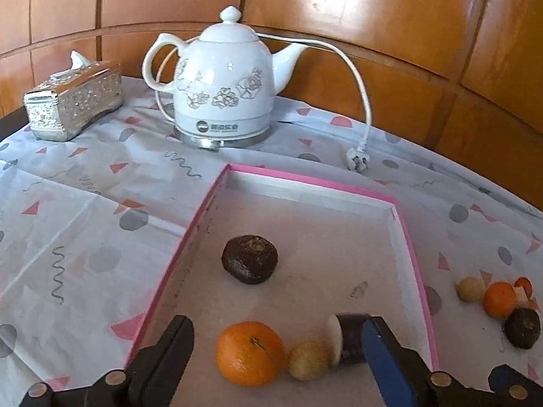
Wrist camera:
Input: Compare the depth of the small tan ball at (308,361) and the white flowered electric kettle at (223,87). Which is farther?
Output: The white flowered electric kettle
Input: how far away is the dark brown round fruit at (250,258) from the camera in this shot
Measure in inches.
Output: 8.4in
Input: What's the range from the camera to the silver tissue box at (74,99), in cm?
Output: 34.8cm
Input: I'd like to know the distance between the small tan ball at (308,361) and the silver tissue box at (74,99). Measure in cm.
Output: 49.9cm
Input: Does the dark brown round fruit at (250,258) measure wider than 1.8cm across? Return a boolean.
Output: True
